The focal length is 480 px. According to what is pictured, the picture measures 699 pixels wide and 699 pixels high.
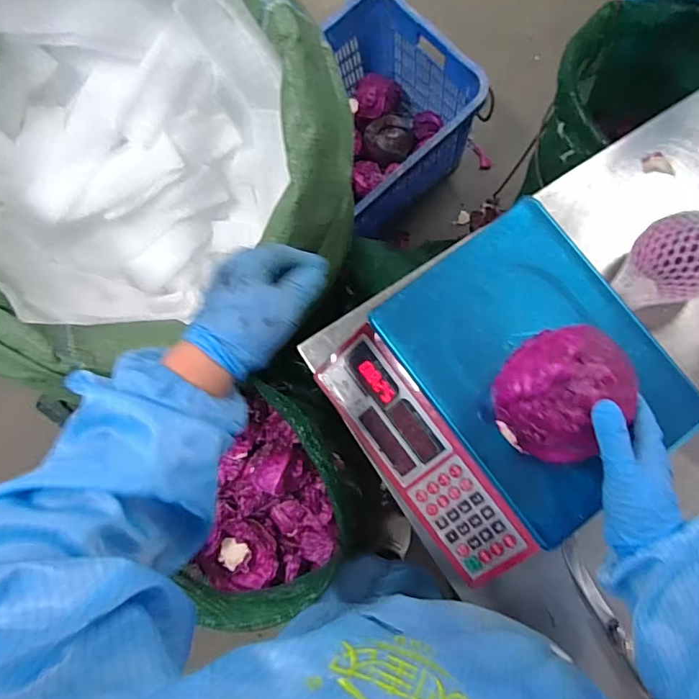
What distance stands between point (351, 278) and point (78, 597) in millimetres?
782

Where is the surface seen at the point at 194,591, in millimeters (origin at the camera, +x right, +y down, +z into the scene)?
(-202, 329, 674)

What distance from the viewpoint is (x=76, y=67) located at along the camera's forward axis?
670mm

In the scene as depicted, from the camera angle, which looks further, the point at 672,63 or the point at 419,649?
the point at 672,63

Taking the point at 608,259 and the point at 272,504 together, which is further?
the point at 272,504

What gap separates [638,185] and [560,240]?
21.5cm

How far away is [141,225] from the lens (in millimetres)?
745

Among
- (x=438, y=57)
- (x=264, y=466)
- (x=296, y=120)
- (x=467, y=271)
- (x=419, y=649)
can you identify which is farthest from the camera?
(x=438, y=57)

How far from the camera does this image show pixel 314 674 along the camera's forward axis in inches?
8.87

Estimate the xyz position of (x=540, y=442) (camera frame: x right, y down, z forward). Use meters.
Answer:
(0.156, 0.075, 0.367)

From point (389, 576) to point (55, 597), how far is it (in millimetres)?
605

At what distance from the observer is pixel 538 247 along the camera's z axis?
1.600 ft

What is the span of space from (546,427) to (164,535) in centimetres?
30.1

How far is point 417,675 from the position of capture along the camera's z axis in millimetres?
227

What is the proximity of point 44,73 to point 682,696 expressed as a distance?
88.9cm

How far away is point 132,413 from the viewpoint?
0.344 meters

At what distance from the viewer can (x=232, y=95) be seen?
0.673 metres

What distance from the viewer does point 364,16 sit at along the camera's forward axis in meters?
1.331

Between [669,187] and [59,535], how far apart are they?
0.723 m

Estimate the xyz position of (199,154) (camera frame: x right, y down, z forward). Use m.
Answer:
(-0.196, -0.265, 0.732)

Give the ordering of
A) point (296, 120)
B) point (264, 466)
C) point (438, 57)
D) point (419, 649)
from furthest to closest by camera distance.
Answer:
1. point (438, 57)
2. point (264, 466)
3. point (296, 120)
4. point (419, 649)

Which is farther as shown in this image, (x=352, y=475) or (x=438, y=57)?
(x=438, y=57)

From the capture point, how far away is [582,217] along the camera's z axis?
0.607 metres
